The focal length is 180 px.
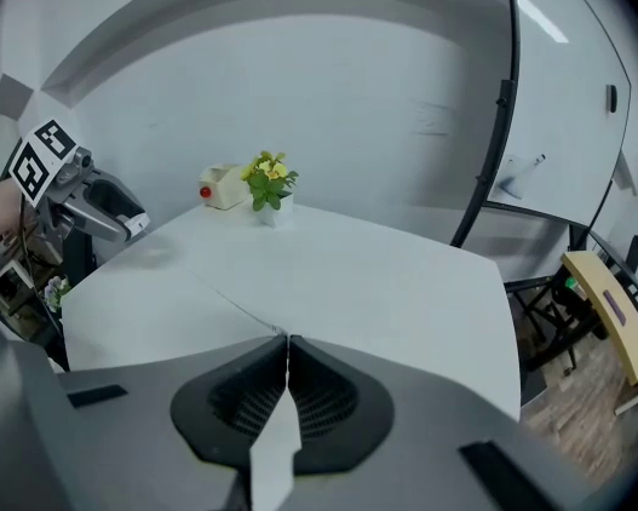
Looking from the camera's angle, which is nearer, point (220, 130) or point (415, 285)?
point (415, 285)

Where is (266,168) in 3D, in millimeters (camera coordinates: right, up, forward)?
(-100, 171, 326)

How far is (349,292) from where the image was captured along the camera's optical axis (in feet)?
0.92

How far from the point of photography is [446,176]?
0.69 meters

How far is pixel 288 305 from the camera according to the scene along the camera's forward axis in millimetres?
257

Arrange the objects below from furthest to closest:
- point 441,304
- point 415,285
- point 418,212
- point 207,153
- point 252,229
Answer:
point 418,212
point 207,153
point 252,229
point 415,285
point 441,304

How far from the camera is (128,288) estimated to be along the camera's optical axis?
0.786 ft

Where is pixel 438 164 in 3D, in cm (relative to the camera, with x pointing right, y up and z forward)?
(50.9, 37.1, 65.4)

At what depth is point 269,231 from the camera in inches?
15.49

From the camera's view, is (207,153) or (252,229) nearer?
(252,229)

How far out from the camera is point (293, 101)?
495 millimetres

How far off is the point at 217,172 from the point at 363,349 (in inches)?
22.54

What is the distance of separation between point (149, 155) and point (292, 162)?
0.64 metres

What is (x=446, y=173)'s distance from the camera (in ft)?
2.23

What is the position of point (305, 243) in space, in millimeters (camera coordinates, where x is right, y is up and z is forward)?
(-26, 23, 364)

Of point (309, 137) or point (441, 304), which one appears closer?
point (441, 304)

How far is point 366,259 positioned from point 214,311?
0.882ft

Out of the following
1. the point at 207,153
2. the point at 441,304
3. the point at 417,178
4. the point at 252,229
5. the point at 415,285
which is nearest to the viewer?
the point at 441,304

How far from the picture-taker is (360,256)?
0.34 m

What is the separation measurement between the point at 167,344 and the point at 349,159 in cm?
74.2

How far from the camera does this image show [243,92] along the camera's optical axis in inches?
17.85

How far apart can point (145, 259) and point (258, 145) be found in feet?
1.75

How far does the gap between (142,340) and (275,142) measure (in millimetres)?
682
